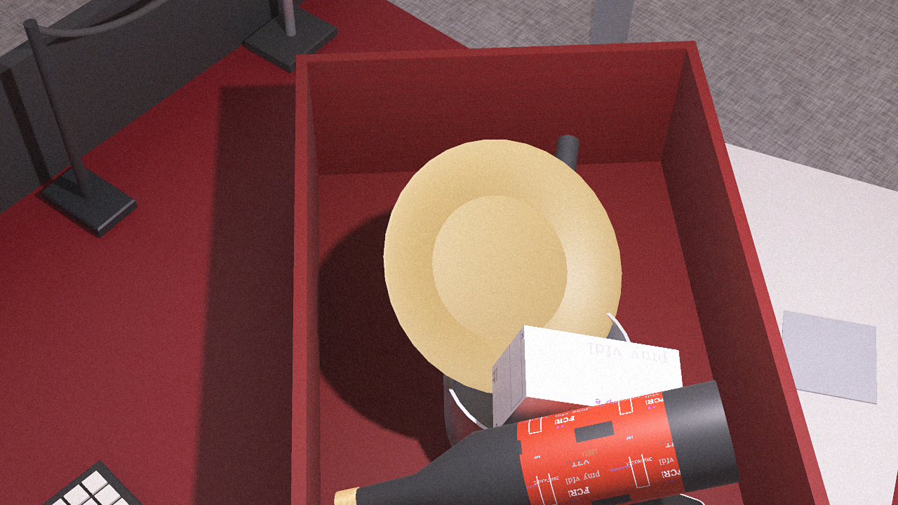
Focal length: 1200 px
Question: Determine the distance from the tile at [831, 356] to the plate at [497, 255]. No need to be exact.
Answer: The straight-line distance between the tile at [831, 356] and the plate at [497, 255] is 0.36 m.

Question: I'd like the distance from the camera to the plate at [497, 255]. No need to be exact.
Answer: From where the picture was taken, the plate at [497, 255] is about 1.07 m away.

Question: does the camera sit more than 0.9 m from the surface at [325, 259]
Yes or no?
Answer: Yes

